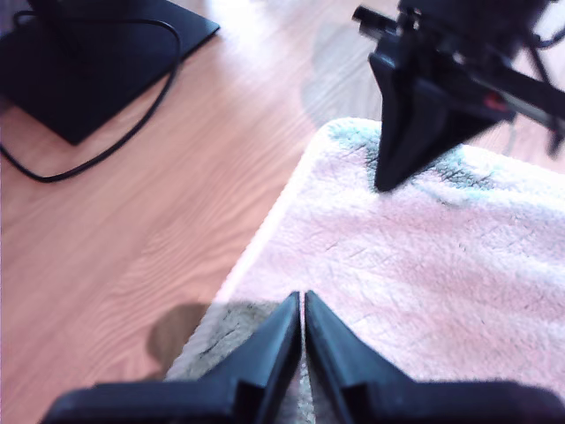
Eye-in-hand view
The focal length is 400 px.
1. Is the point at 308,128 nearer the camera than the point at 227,55 is? Return a boolean.
true
2. Is the point at 305,408 nearer the camera than the point at 90,266 is? Return a boolean.
true
3. Is the point at 459,356 nearer the camera than the point at 103,275 is? Return a boolean.
true
4. What's the camera's distance to the point at 116,205 (cm)?
29.4 centimetres
5. Compute the norm of the vector from the point at 305,408 to the point at 90,266. Measure in cm.
16.7 centimetres
